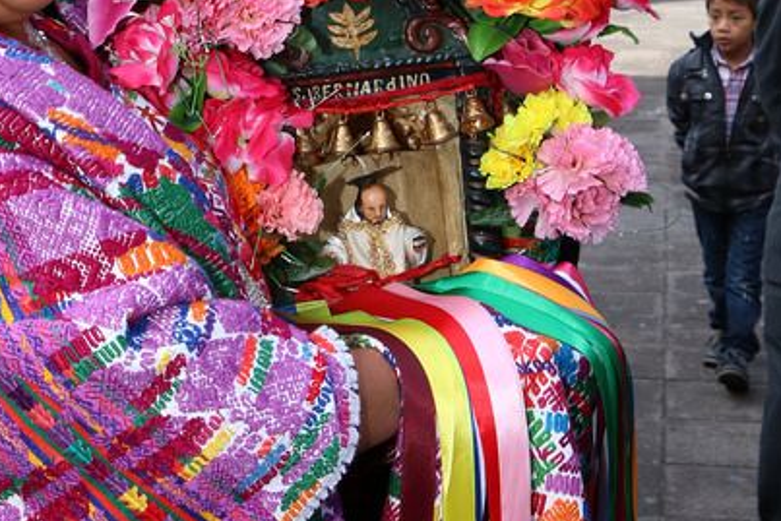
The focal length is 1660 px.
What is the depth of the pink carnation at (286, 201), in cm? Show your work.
Edges: (273, 185), (309, 237)
Actual size ≈ 6.6 cm
Size in pixels = √((309 - 273)² + (237 - 185)²) = 63 px
Distance from the camera = focal length · actual size / size in pixels = 1660 · 6.6 / 63 = 173.9 cm
